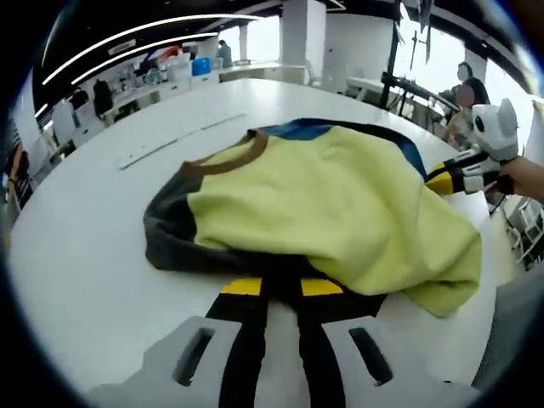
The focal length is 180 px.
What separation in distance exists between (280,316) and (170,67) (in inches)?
99.83

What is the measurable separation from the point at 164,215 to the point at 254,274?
99mm

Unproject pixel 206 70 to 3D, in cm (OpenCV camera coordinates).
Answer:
(-95.3, -168.2, 174.2)

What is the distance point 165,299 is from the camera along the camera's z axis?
102 millimetres

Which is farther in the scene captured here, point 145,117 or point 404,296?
point 145,117

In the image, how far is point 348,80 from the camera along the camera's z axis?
175.5 centimetres

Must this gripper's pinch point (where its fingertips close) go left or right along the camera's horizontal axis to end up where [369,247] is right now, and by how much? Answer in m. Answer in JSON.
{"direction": "right", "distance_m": 0.055}

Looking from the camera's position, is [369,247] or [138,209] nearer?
[369,247]

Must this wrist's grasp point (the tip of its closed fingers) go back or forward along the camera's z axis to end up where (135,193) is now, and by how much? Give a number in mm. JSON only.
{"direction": "forward", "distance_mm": 59}

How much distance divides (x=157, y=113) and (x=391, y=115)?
2.581 feet

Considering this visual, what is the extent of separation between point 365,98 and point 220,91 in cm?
177.4

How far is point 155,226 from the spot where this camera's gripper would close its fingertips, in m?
0.106

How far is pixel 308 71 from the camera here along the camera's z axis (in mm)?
2692

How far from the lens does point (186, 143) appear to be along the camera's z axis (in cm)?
27.3

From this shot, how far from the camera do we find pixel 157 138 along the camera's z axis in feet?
0.972

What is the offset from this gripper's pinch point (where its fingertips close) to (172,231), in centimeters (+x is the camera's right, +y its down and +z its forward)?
(-8.6, -2.5, 0.5)

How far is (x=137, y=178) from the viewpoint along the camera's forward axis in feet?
0.677

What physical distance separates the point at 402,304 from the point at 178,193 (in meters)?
0.237

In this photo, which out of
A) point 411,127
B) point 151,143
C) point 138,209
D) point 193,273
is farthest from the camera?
point 411,127

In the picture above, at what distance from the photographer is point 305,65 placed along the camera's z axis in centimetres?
267.3

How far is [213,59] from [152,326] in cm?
340.4

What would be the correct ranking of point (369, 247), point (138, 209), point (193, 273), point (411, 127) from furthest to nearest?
point (411, 127)
point (138, 209)
point (193, 273)
point (369, 247)

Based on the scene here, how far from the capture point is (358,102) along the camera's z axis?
20.76 inches

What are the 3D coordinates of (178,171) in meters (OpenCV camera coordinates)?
(-0.125, -0.037, 0.197)

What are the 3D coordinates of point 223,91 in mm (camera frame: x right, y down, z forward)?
(-224, -434, 594)

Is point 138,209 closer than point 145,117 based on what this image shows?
Yes

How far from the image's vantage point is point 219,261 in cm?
11.3
